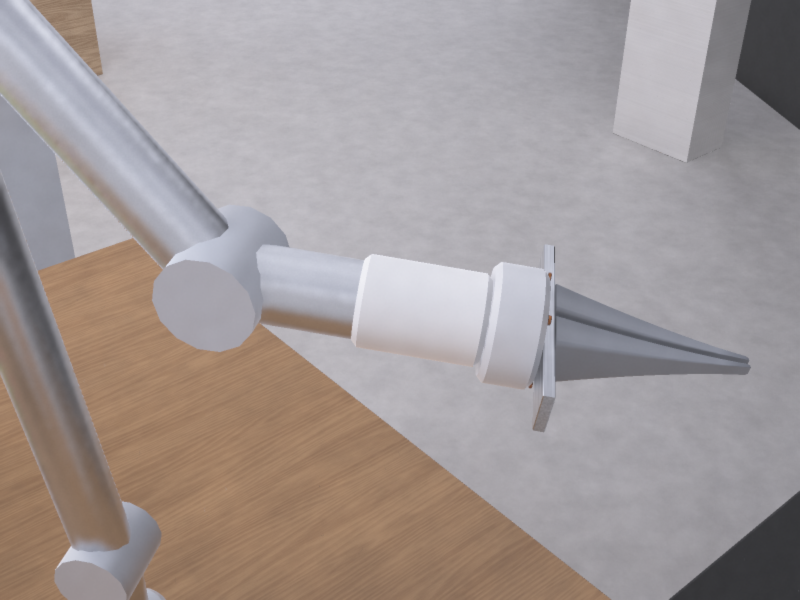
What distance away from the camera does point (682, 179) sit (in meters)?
3.001

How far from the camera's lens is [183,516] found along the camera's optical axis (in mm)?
879

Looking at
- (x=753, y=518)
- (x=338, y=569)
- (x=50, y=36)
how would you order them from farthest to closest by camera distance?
(x=753, y=518), (x=338, y=569), (x=50, y=36)

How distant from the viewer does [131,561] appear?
0.686m

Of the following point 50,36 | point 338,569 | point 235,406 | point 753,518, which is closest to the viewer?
point 50,36

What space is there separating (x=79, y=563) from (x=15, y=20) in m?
0.371

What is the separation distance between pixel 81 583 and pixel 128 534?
44 mm

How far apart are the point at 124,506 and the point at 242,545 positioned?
16.6cm

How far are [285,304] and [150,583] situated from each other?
16.71 inches

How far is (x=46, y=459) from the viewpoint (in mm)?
633

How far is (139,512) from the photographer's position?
711mm

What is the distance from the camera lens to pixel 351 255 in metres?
2.601

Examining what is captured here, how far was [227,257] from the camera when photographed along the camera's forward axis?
0.480 m

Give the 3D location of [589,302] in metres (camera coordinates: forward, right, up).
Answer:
(0.513, 0.098, -0.001)

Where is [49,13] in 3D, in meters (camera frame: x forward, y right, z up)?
(3.456, -1.221, 0.998)

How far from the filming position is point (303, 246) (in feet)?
8.654

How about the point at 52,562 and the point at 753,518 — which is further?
the point at 753,518

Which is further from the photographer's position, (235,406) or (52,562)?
(235,406)

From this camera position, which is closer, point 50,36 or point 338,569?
point 50,36

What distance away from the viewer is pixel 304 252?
0.502m

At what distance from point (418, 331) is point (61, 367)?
9.91 inches

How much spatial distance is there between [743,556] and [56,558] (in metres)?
0.732

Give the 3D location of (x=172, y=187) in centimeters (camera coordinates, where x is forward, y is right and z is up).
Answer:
(48.6, -11.2, 5.5)
